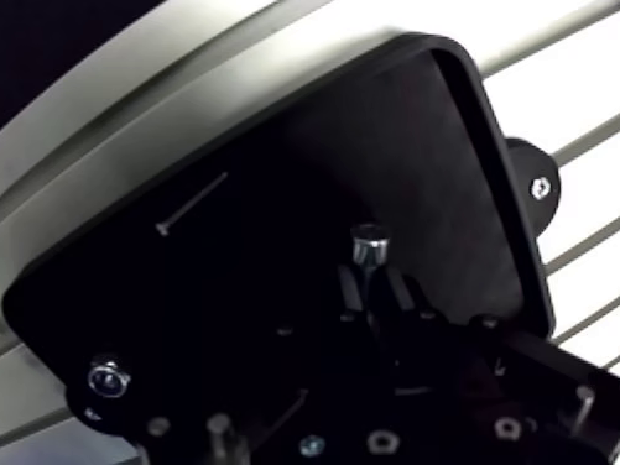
**Could you estimate how far pixel x=533, y=219 is from the camera?**
17.6 cm.

**I'm wondering how far the black tray @ x=256, y=247 is from pixel x=38, y=240.**
8.9 cm.

**how far is pixel x=349, y=110 from the thin pin @ x=189, y=203 in real life**
6.3 cm.

**For this image, determine the depth of the black tray @ x=256, y=247.**
17.3 cm.

